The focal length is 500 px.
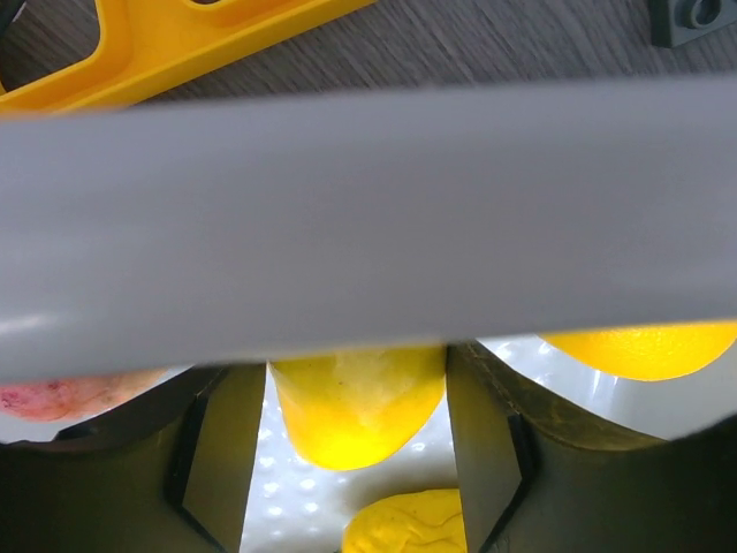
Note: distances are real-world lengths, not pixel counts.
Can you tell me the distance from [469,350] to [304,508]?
167 mm

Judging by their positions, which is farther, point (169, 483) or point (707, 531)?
point (169, 483)

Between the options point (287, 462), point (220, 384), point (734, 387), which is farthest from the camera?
point (287, 462)

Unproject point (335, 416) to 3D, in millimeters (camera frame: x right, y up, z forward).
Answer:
(-10, -41, 145)

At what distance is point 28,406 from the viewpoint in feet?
0.374

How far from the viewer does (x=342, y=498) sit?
0.244m

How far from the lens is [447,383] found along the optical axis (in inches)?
5.64

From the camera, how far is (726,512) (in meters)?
0.039

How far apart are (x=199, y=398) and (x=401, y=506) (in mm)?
167

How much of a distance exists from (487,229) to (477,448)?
5.5 cm

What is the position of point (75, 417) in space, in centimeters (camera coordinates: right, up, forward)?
(-7.5, -3.6, 12.5)

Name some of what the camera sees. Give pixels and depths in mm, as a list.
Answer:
- yellow fruit (357, 403): 139 mm

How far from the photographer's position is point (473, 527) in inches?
4.24

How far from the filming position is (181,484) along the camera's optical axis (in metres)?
0.078

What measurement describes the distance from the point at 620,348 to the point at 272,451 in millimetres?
156

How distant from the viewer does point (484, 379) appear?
0.101 m

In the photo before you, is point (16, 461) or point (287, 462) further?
point (287, 462)

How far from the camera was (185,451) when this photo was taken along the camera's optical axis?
0.260 feet
